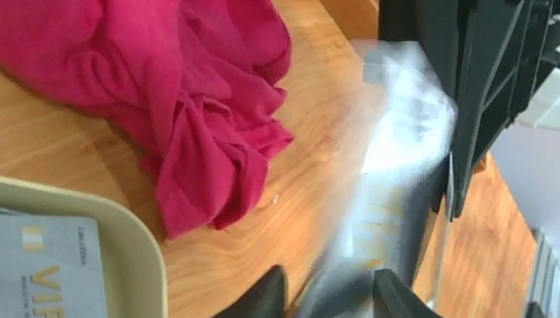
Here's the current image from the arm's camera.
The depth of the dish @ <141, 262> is 10.1 in.
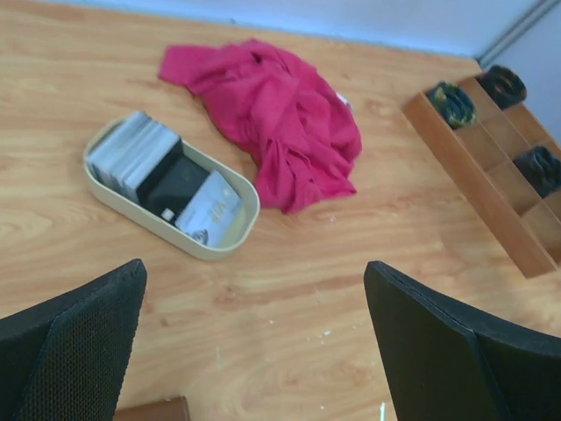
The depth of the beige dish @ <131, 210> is 15.3 in.
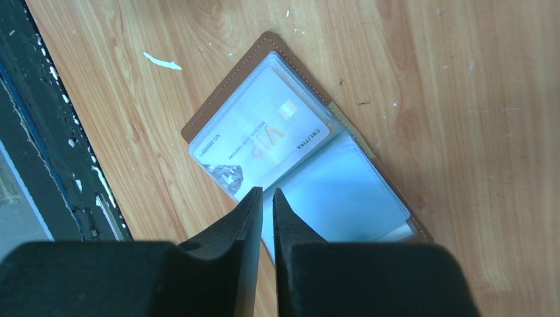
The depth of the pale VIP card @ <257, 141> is 7.3 in.
